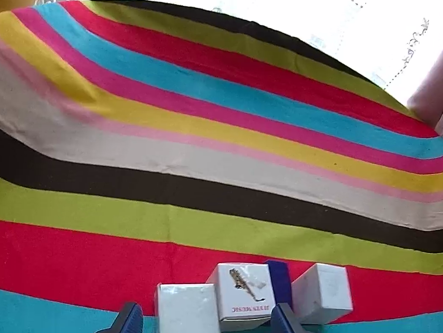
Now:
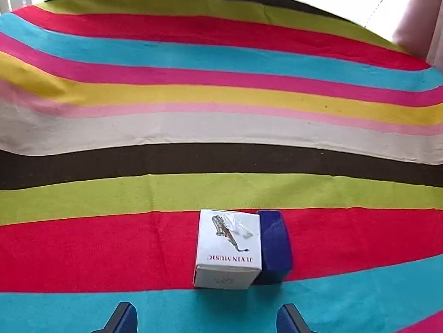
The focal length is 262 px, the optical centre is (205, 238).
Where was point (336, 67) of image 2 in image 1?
[350, 125]
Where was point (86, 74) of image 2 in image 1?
[118, 87]
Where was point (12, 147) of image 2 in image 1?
[35, 144]
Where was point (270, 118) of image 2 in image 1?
[284, 169]
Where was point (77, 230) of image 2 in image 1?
[93, 246]
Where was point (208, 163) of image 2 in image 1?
[224, 204]
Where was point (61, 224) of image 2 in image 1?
[77, 235]
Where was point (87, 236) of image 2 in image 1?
[102, 254]
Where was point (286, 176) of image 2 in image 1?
[292, 228]
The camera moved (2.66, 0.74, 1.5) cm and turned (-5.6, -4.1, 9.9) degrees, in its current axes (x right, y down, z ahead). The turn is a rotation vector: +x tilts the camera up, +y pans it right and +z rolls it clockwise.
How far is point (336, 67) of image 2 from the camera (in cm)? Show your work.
Match in image 1: (350, 125)
Lens distortion: too large to triangulate
Estimated depth ≈ 35.3 cm
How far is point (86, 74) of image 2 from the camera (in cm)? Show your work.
Match in image 1: (118, 87)
Lens distortion: too large to triangulate
Estimated depth ≈ 28.2 cm
